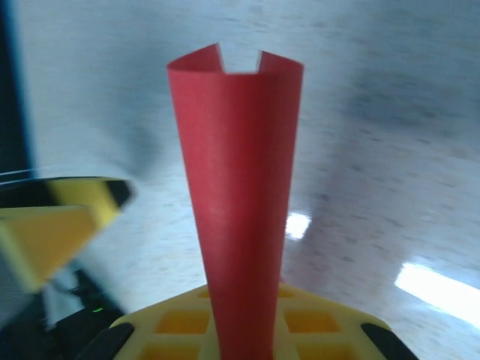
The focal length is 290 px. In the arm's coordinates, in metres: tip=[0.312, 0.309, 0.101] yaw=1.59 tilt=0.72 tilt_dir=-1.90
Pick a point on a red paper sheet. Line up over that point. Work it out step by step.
Red paper sheet: pixel (237, 119)
Where the gripper would land: (351, 214)
Error right in the picture ≈ 0.027 m, after correcting for the viewing angle (in raw pixels, the point is left of the landing spot)
Error up in the picture ≈ 0.054 m
Picture right, in the arm's axes = (cos(yaw), sin(yaw)) = (cos(1.59), sin(1.59)) = (-0.019, 1.000)
Picture up, in the arm's axes = (-sin(yaw), cos(yaw)) = (-1.000, -0.019)
Move = error right × picture right + error up × picture up = 0.027 × (-0.019, 1.000) + 0.054 × (-1.000, -0.019) = (-0.055, 0.026) m
Goal = tip + move = (0.312, 0.309) + (-0.055, 0.026) = (0.257, 0.335) m
Distance to move = √((-0.055)² + 0.026²) = 0.061 m
Lined up to begin with (within 0.02 m)? 0.061 ≥ 0.02, so no
